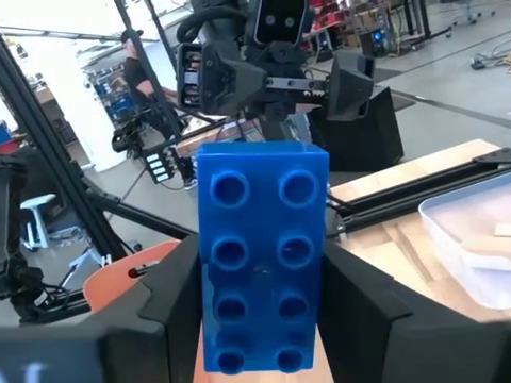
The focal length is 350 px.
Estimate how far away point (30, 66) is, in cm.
439.3
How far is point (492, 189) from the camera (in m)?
0.52
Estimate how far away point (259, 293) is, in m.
0.09
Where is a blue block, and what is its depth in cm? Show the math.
Location: (262, 179)
Opposite edges: (201, 258), (321, 256)
Span in the image = √((321 − 201)² + (258 − 256)²) = 120 px
Real span ≈ 3.0 cm
Distance from the camera = focal length × real span ÷ span in the image = 350 × 3.0 ÷ 120 = 8.8 cm
